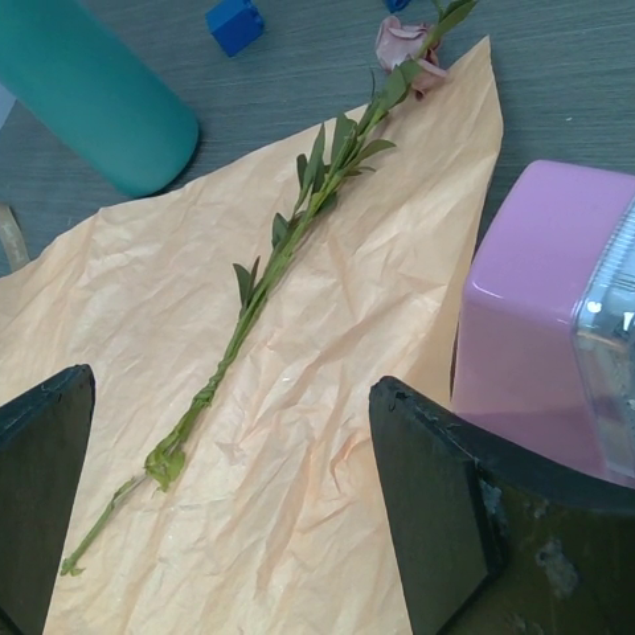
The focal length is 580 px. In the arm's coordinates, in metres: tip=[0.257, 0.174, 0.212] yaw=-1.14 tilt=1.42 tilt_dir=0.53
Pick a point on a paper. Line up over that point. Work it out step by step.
Paper: pixel (250, 552)
Where the gripper would land: (438, 506)
Gap right in the picture ≈ -0.113 m
Gap up in the picture ≈ -0.015 m
Picture right, in the arm's axes = (cos(yaw), sin(yaw)) = (cos(-1.14), sin(-1.14)) = (0.418, -0.909)
Picture up, in the arm's axes = (-sin(yaw), cos(yaw)) = (0.909, 0.418)
Move = gap right · picture right + gap up · picture up = -0.113 · (0.418, -0.909) + (-0.015) · (0.909, 0.418) = (-0.061, 0.096) m
Goal = tip + move = (0.257, 0.174) + (-0.061, 0.096) = (0.196, 0.270) m
Distance to move = √((-0.061)² + 0.096²) = 0.114 m
Lined up already (within 0.02 m)? 0.114 ≥ 0.02, so no
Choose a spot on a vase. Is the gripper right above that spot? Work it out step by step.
Vase: pixel (60, 60)
Where the gripper would land: (438, 506)
Gap right in the picture ≈ -0.176 m
Gap up in the picture ≈ 0.301 m
Picture right, in the arm's axes = (cos(yaw), sin(yaw)) = (cos(-1.14), sin(-1.14)) = (0.418, -0.909)
Picture up, in the arm's axes = (-sin(yaw), cos(yaw)) = (0.909, 0.418)
Move = gap right · picture right + gap up · picture up = -0.176 · (0.418, -0.909) + 0.301 · (0.909, 0.418) = (0.200, 0.286) m
Goal = tip + move = (0.257, 0.174) + (0.200, 0.286) = (0.457, 0.460) m
Distance to move = √(0.200² + 0.286²) = 0.349 m
Lined up (within 0.02 m)? 0.349 ≥ 0.02, so no
